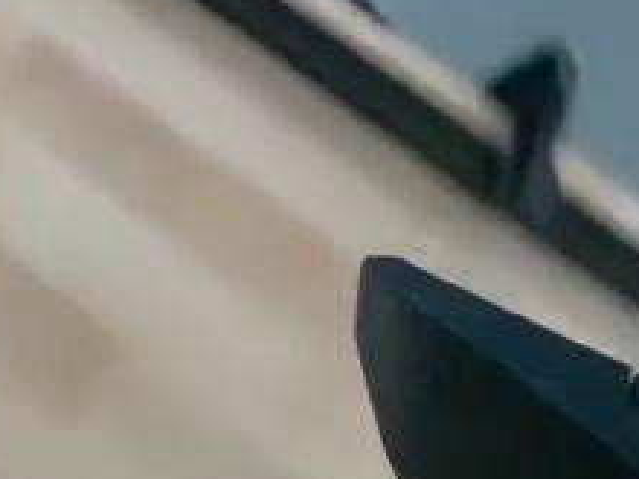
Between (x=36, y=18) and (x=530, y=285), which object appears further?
(x=530, y=285)

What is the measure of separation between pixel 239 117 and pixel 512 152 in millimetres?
115

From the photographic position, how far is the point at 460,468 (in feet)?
0.30

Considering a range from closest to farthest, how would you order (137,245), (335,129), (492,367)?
(492,367) < (137,245) < (335,129)

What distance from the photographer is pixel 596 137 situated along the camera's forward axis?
56.73 inches

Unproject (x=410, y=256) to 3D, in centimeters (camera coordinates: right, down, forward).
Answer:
(3.6, 0.6, 42.8)

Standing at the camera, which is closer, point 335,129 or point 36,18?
point 36,18

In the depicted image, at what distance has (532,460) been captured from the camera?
0.08m

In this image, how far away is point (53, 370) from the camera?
379 millimetres

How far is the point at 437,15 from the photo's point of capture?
1.41 metres

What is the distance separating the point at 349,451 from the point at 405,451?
311mm

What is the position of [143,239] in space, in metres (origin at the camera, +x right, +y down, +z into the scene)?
(-0.075, 0.000, 0.398)

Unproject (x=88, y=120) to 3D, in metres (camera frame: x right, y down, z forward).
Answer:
(-0.100, -0.051, 0.400)

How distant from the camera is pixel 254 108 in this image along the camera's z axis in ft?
1.38

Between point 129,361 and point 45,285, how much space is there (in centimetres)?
4.7

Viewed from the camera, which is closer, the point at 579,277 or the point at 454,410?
the point at 454,410

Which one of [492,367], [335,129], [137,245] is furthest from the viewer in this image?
[335,129]

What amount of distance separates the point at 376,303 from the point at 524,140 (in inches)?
12.80

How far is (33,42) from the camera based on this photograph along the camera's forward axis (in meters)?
0.40

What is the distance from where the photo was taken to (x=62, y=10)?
405 mm

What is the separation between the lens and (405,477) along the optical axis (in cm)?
10.2

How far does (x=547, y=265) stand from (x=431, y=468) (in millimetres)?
357

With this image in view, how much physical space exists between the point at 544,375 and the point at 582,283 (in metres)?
0.38
